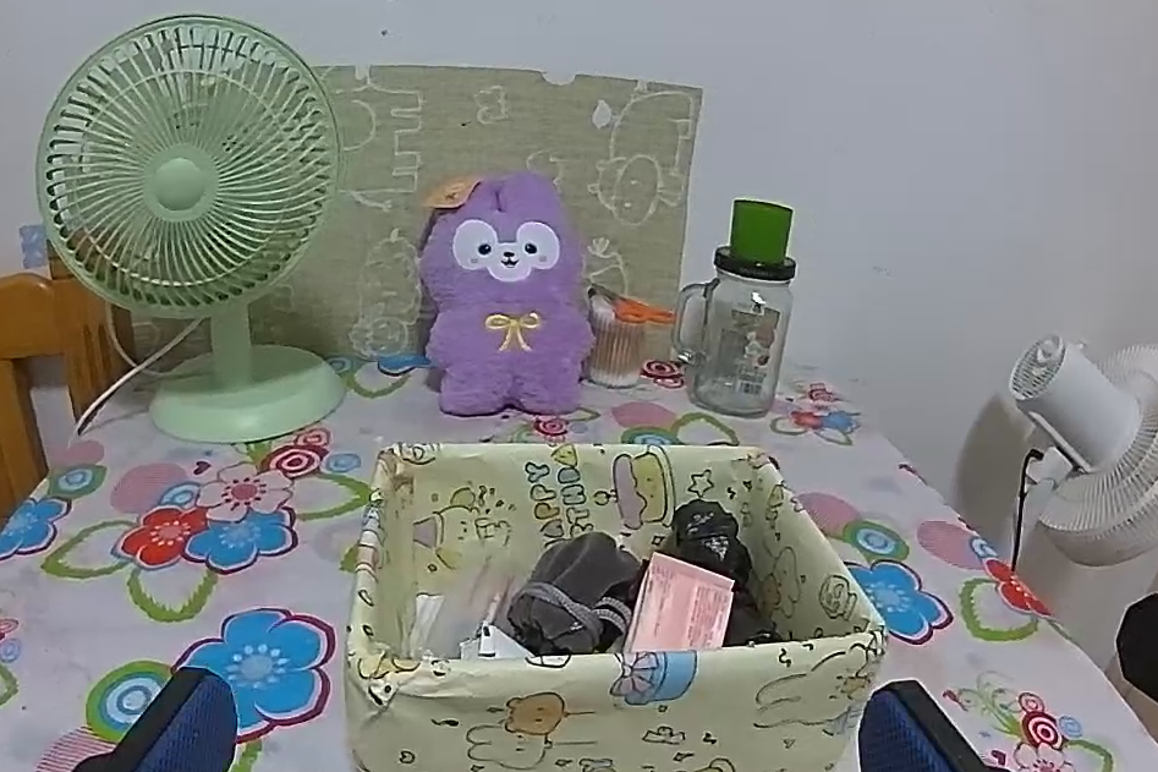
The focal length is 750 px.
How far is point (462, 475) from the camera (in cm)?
36.6
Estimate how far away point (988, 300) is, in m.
0.799
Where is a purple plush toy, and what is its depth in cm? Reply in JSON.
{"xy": [505, 258], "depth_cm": 61.6}
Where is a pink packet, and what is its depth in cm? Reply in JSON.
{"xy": [681, 601], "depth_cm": 30.3}
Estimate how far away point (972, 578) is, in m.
0.453
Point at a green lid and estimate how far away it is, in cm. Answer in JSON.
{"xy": [763, 225], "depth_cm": 59.1}
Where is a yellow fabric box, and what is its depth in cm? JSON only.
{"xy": [545, 739], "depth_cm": 25.2}
